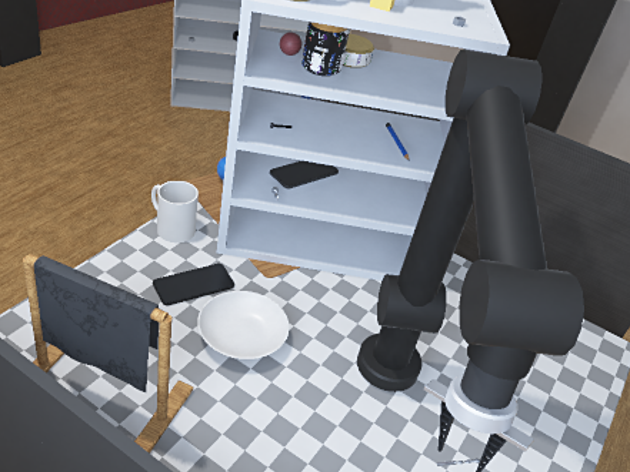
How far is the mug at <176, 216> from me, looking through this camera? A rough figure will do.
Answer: Roughly 1.4 metres
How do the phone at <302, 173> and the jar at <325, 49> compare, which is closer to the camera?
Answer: The jar
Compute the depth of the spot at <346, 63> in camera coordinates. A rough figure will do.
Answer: Roughly 1.3 metres
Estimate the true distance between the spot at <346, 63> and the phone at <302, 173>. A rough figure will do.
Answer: Roughly 0.3 metres
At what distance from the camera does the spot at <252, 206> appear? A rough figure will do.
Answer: Roughly 1.3 metres
